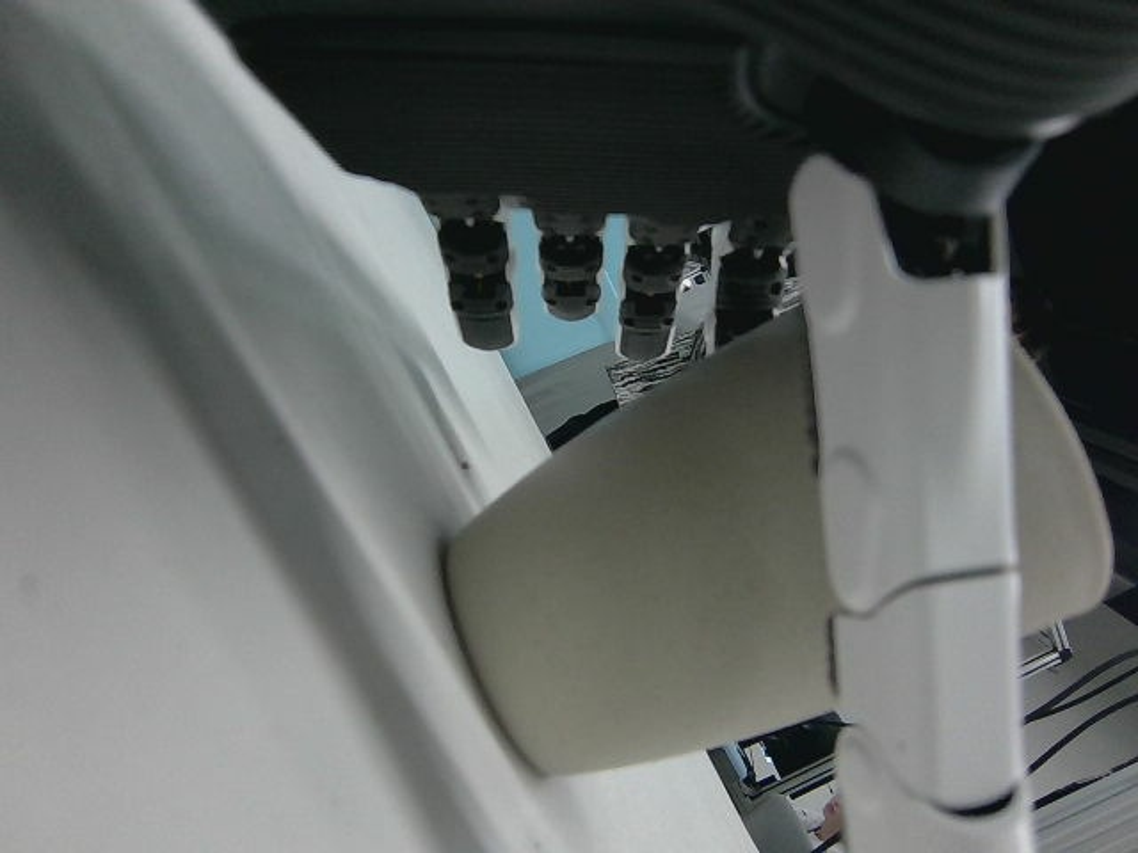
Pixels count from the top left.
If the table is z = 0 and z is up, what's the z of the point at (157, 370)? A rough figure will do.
Its height is 0 cm.
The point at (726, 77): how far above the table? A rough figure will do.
Its height is 7 cm.
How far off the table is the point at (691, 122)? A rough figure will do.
It's 6 cm up.
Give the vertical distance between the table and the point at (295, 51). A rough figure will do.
It's 3 cm up.
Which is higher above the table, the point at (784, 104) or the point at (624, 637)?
The point at (784, 104) is higher.
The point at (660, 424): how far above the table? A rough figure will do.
Its height is 5 cm.
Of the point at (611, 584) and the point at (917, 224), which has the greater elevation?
It's the point at (917, 224).
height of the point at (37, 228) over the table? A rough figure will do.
It's 0 cm up.
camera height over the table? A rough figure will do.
The camera is at 4 cm.
